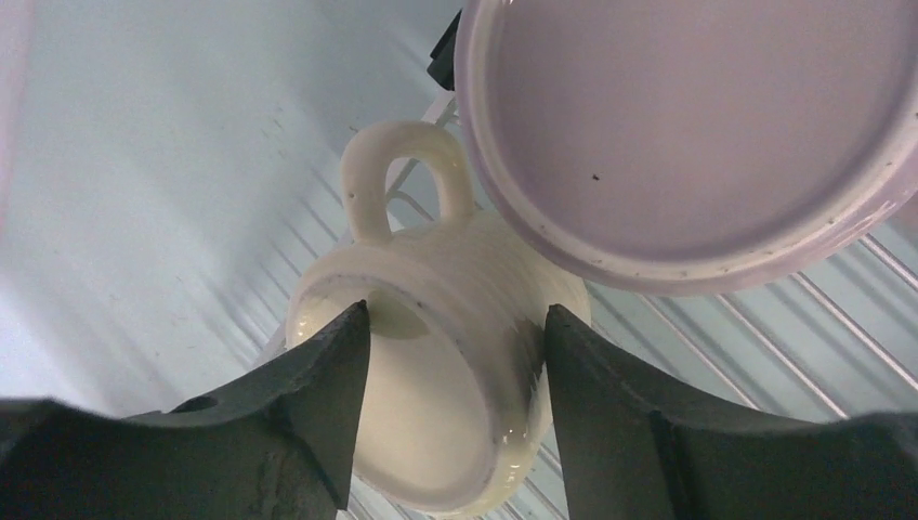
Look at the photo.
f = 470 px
lateral correction for the pale lilac round cup located at (694, 119) ... Right.
lens-to-pale lilac round cup located at (694, 119) distance ... 0.096 m.
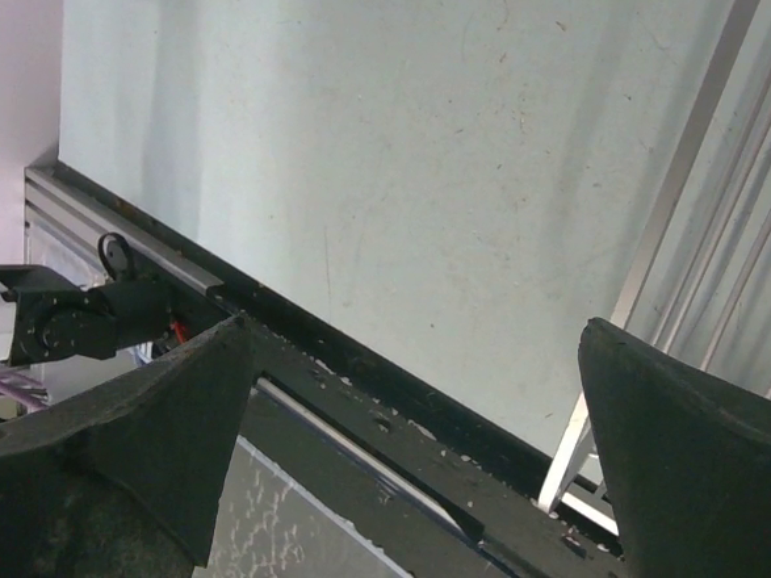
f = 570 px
lateral correction for the rack located at (700, 117) ... Right.
lens-to-rack located at (700, 117) distance ... 0.277 m.
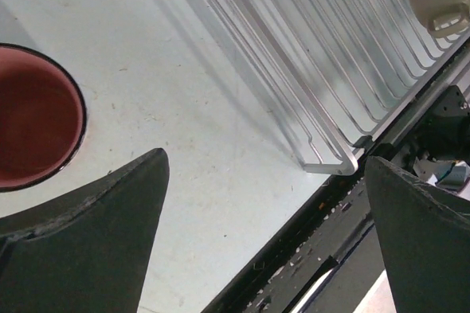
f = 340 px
lateral correction for the pink cup located at (1, 118) ... Left.
lens-to-pink cup located at (1, 118) distance ... 0.288 m.
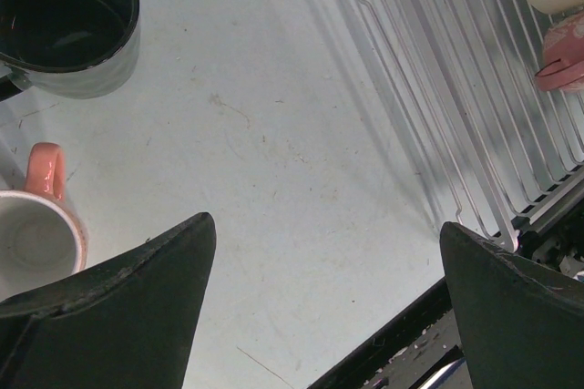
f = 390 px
lateral correction for the dark teal mug located at (51, 23) ... Left.
lens-to-dark teal mug located at (51, 23) distance ... 0.279 m.
